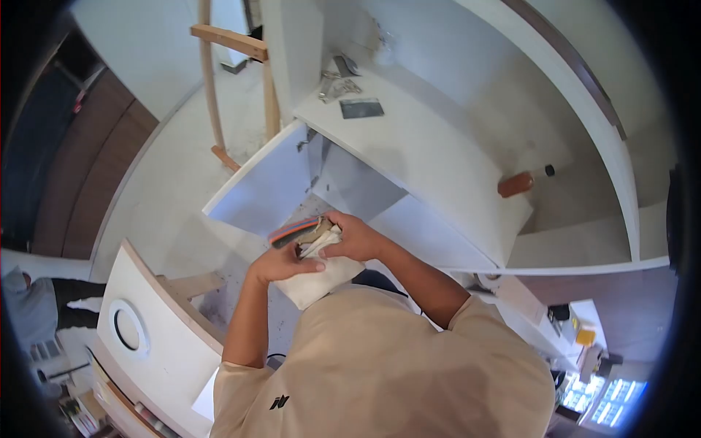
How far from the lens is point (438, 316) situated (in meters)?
0.37

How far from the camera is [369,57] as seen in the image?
0.61m

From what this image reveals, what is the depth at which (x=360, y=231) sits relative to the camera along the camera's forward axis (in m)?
0.40

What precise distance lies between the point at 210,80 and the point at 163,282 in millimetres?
875

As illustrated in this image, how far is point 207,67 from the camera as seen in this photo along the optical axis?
650 millimetres

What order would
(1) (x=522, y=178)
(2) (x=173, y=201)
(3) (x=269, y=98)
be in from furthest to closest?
(2) (x=173, y=201) > (3) (x=269, y=98) > (1) (x=522, y=178)

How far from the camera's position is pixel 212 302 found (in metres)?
1.22

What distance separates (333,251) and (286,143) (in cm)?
38.6

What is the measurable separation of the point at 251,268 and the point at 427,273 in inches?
12.53

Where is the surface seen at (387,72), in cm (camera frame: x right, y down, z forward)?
(14.0, -46.3, 57.9)

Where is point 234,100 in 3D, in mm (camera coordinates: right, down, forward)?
(-869, -967, 1463)

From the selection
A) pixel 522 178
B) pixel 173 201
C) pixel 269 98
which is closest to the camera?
pixel 522 178

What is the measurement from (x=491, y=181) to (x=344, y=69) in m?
0.56

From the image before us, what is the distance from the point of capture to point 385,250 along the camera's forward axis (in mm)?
384

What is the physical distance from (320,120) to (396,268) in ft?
1.37

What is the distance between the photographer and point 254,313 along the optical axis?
1.179 ft

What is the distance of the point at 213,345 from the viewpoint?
1.632 feet

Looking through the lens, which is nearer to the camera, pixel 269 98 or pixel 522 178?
pixel 522 178

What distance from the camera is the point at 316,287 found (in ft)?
1.42

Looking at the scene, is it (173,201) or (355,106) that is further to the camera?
(173,201)

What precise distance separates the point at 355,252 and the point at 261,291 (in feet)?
0.60

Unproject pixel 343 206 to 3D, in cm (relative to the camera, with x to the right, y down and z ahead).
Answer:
(0.3, -8.5, 128.8)
